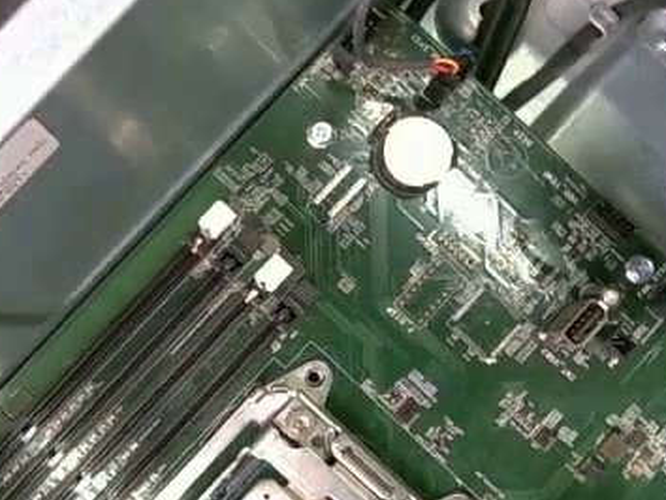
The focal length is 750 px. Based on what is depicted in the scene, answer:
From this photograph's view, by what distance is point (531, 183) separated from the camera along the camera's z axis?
0.745 feet

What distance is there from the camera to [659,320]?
22.8 centimetres

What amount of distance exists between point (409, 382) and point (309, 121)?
3.17 inches

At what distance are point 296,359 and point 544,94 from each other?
0.379 ft

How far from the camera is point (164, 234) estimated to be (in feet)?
0.69

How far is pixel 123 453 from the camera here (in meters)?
0.20

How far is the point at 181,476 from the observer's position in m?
0.20

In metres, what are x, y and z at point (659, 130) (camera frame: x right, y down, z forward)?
(0.101, -0.037, 0.250)

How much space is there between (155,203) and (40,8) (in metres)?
0.14

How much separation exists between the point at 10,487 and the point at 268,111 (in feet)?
0.42

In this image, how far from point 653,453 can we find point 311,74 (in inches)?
5.84

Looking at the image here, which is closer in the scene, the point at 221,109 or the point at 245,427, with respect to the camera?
the point at 221,109

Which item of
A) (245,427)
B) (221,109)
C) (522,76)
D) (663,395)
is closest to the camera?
(221,109)

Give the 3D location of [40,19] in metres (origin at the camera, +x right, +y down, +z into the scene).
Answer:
(-0.025, -0.020, 0.064)

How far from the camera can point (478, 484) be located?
216mm

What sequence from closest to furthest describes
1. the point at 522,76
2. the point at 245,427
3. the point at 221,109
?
the point at 221,109, the point at 245,427, the point at 522,76

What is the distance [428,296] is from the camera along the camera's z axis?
219 millimetres

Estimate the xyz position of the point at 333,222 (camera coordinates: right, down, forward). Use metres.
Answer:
(0.000, -0.008, 0.217)

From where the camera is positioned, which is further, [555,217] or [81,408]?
[555,217]

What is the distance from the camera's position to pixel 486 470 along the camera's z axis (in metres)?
0.22

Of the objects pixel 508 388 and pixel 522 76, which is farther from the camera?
pixel 522 76

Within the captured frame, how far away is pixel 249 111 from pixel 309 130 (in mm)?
20

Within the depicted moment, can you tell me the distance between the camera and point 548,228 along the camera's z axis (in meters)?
0.23
